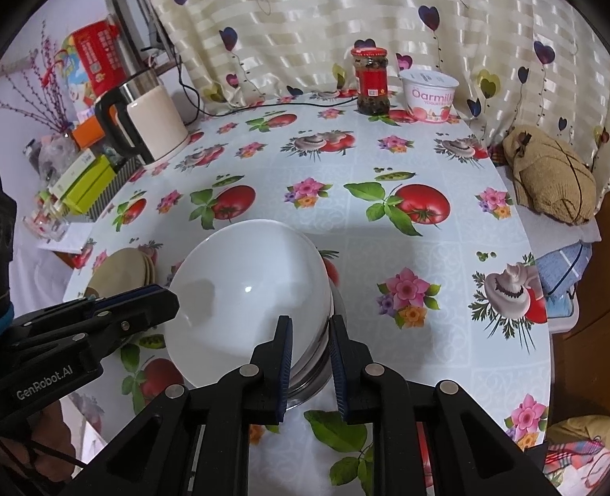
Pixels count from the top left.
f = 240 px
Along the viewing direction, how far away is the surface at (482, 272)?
19.2cm

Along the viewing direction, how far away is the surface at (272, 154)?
37.6cm

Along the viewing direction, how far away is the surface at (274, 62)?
44.3cm

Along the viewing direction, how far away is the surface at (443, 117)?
35.7cm

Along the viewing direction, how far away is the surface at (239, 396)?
6.3cm

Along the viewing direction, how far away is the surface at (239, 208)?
31.2cm

